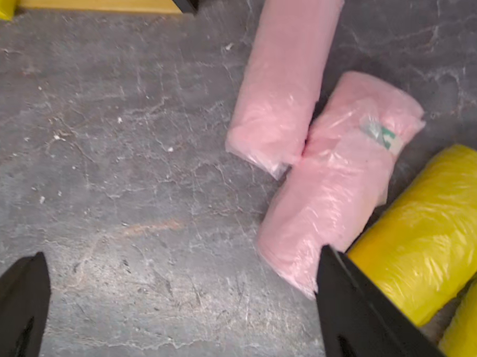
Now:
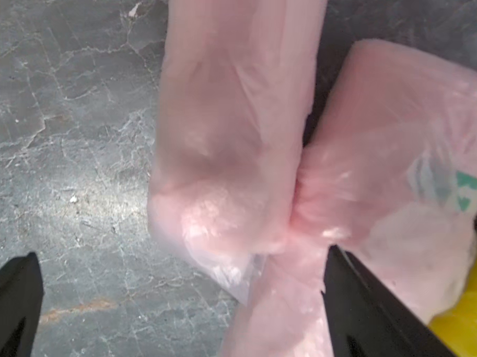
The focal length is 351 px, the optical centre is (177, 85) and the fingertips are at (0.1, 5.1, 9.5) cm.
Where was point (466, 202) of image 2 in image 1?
[388, 144]
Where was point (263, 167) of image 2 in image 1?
[292, 118]
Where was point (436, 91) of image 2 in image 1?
[377, 91]
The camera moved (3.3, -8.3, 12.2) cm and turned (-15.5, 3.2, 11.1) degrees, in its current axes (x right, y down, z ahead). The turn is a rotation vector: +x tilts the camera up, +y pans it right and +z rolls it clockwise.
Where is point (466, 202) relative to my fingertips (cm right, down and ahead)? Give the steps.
Same point in image 1: (388, 144)
Lens distortion: small
With the camera's turn undone = (388, 144) rotated by (15.5, -3.2, -11.1) degrees = (362, 10)
Disparity in y = 10 - 202 = -192 px
Pixels from centre = 10 - 85 = -75 px
Depth = (focal length * move down - pixels from centre * move ahead) / disparity = (351 * (-8.3) - (-75) * 12.2) / (-192) = (-2913.3 - (-915)) / (-192) = -1998.3 / (-192) = 10.4 cm
Right of the camera ~ 8.6 cm
Down from the camera ~ 3.3 cm
Offset = (right, down, depth) - fingertips = (8.6, 3.3, 10.4) - (0.1, 5.1, 9.5) = (8.5, -1.8, 0.9) cm
Between the fingers? no
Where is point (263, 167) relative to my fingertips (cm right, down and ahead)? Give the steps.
Same point in image 1: (292, 118)
Lens distortion: small
With the camera's turn undone = (292, 118) rotated by (15.5, -3.2, -11.1) degrees = (268, 2)
Disparity in y = 2 - 167 = -165 px
Pixels from centre = 2 - 85 = -83 px
Depth = (focal length * move down - pixels from centre * move ahead) / disparity = (351 * (-8.3) - (-83) * 12.2) / (-165) = (-2913.3 - (-1012.6)) / (-165) = -1900.7 / (-165) = 11.5 cm
Right of the camera ~ 2.8 cm
Down from the camera ~ 2.5 cm
Offset = (right, down, depth) - fingertips = (2.8, 2.5, 11.5) - (0.1, 5.1, 9.5) = (2.7, -2.6, 2.0) cm
Between the fingers? no
